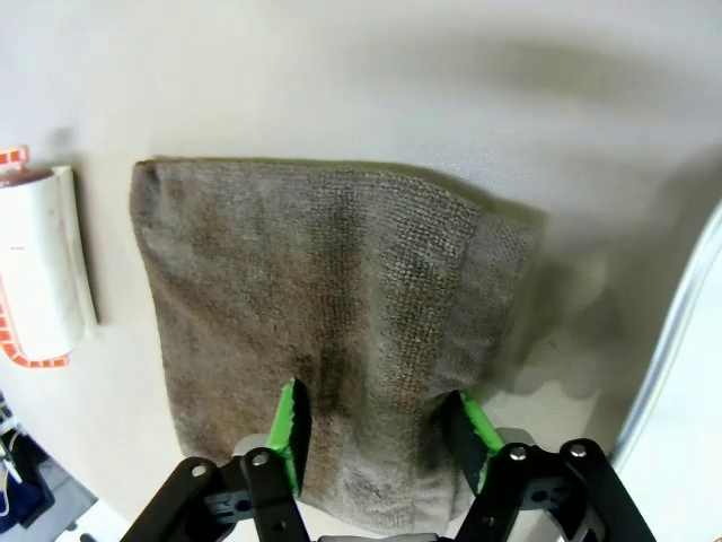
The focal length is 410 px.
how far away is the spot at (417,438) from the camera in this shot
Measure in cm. 13.9 cm from the camera.
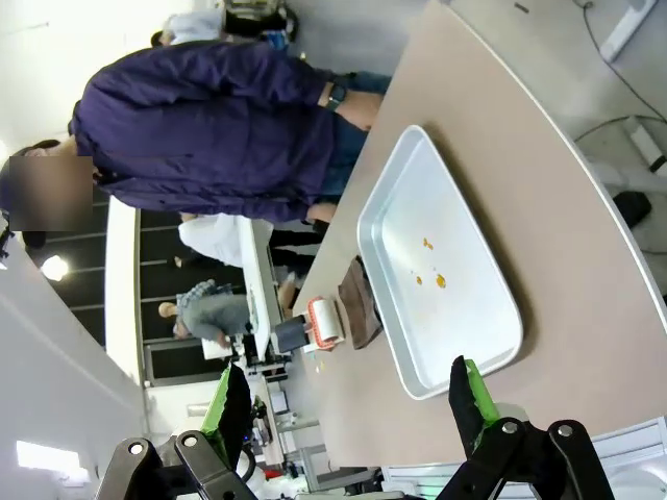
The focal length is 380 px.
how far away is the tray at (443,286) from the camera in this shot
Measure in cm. 53.9 cm from the camera.
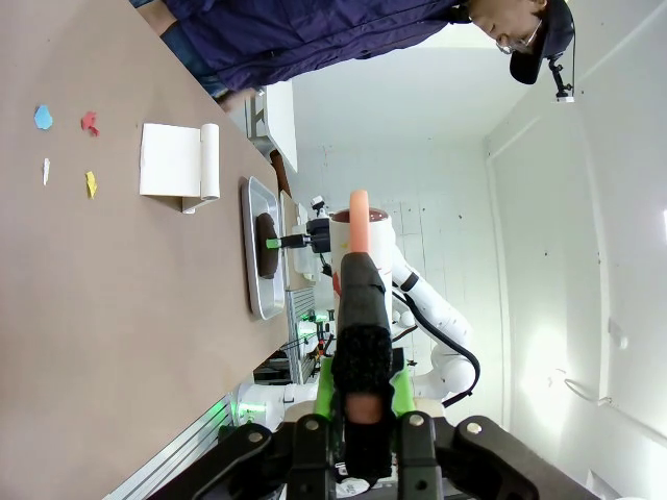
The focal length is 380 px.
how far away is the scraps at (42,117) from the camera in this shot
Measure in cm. 26.1 cm from the camera.
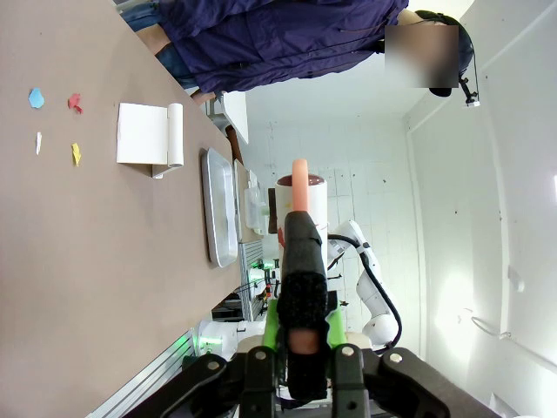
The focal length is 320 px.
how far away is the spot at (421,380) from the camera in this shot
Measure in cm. 8.1 cm from the camera.
